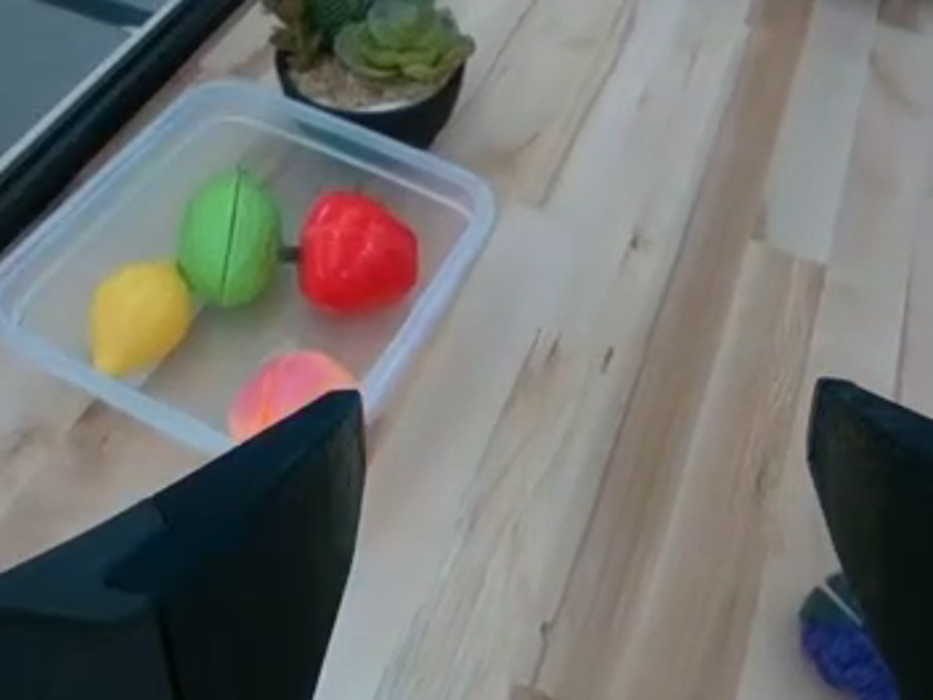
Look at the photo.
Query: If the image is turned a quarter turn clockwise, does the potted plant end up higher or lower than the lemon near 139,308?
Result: Lower.
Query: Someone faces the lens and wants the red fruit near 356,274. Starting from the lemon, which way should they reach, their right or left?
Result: Left.
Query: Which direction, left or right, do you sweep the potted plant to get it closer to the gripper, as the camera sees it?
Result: Right.
